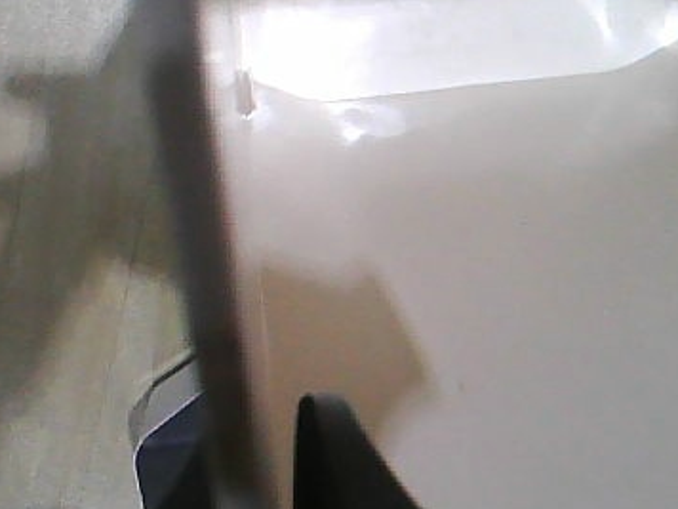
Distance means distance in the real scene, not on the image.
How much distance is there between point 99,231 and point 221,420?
0.602 meters

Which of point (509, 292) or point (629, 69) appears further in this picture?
point (629, 69)

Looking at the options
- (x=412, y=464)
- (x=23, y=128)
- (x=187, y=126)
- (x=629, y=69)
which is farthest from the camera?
(x=23, y=128)

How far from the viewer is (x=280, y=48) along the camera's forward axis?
70.9 centimetres

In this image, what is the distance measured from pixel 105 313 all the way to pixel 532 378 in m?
0.510

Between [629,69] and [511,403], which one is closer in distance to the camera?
[511,403]

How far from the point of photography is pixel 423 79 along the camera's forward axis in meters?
0.710

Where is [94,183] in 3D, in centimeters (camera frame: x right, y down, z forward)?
(-18.0, -5.2, 67.8)

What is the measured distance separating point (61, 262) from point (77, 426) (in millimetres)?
133

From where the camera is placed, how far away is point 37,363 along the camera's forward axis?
0.742m

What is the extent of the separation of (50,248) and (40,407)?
0.419 feet

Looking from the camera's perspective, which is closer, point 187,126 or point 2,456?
point 187,126

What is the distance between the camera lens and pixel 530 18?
0.683 metres

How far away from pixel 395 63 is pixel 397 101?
0.518 feet

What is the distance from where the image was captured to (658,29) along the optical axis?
1.941 ft

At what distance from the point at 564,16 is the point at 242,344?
62.7 cm

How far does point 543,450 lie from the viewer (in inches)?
9.43

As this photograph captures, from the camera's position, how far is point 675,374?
0.837ft

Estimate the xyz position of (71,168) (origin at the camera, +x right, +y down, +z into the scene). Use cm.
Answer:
(-19.7, -6.3, 68.1)

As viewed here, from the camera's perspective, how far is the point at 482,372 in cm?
26.1

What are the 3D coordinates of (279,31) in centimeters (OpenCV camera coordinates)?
(-4.5, -16.8, 70.1)

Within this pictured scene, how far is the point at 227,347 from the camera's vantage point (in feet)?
0.307

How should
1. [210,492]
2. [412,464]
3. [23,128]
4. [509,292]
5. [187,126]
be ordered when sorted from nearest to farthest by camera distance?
1. [210,492]
2. [187,126]
3. [412,464]
4. [509,292]
5. [23,128]
